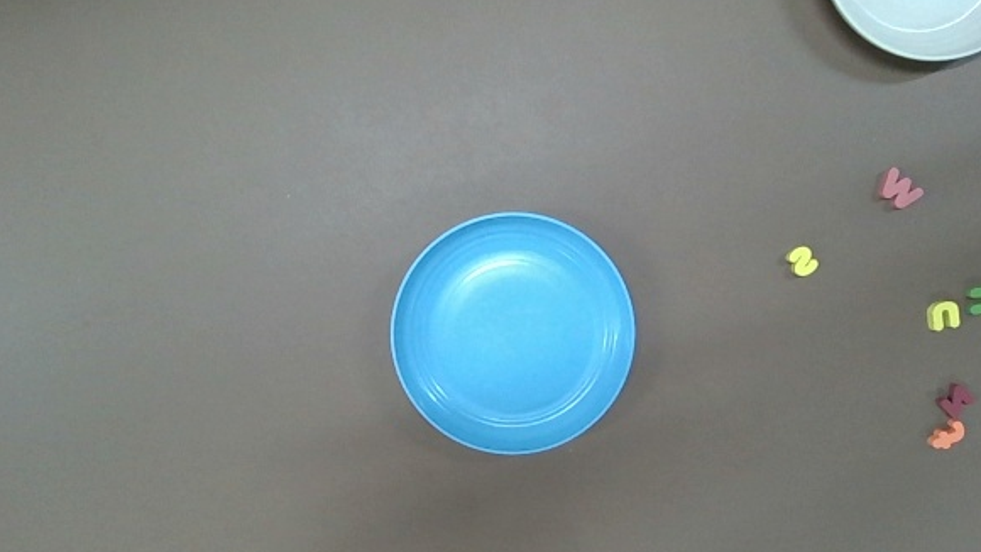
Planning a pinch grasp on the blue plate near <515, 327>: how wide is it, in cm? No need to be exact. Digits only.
20
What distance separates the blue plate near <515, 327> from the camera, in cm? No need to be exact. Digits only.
55
